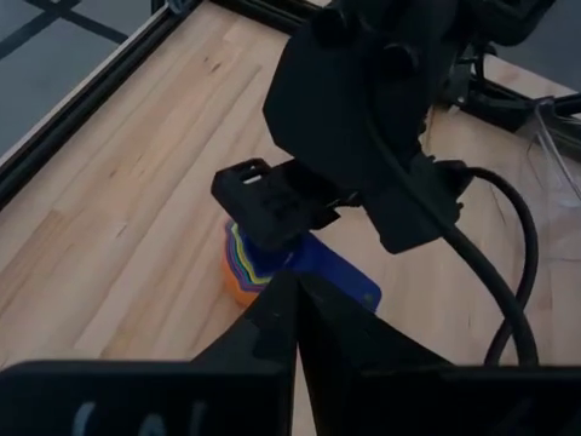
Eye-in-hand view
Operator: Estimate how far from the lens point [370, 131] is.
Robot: 0.151 m
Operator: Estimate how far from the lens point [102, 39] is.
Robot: 1.722 m
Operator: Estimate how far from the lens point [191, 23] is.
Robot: 0.566 m
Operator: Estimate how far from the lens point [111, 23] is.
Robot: 1.791 m
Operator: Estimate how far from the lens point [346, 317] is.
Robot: 0.074 m
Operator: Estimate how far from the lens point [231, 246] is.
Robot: 0.331 m
